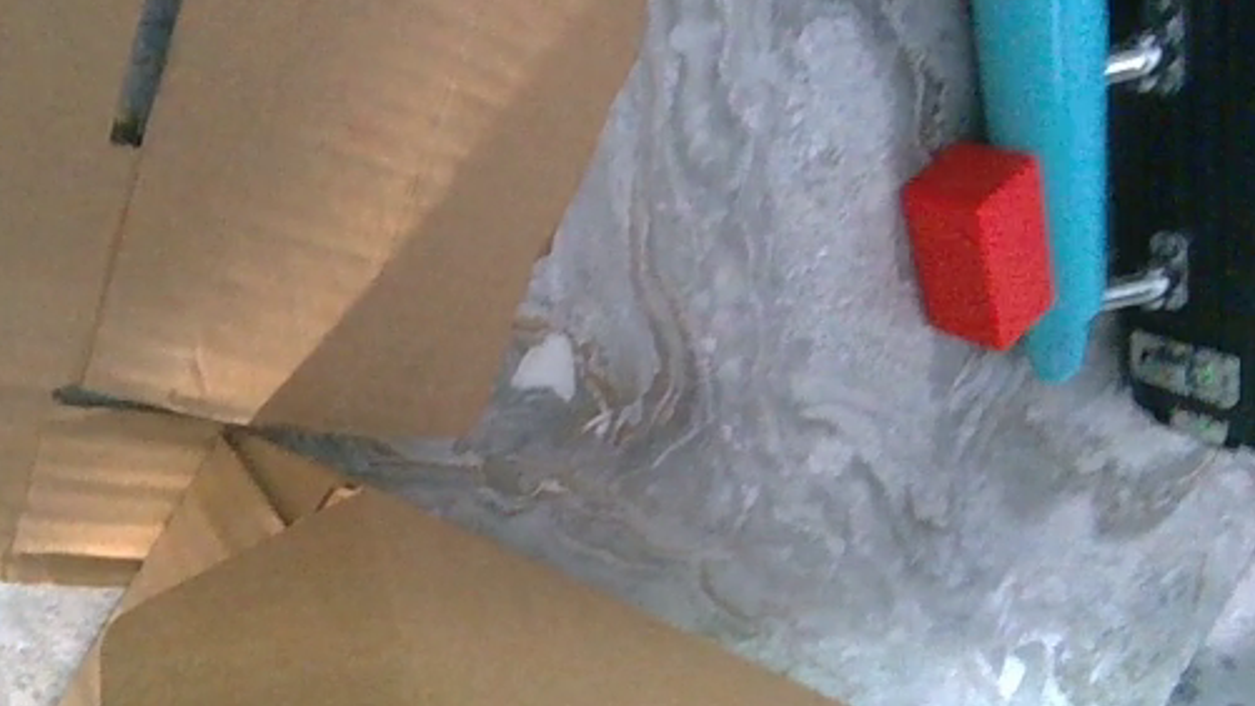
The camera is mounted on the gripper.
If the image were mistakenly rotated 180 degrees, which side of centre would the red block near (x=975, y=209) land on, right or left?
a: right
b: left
b
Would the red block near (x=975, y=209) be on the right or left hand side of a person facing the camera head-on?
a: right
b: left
b
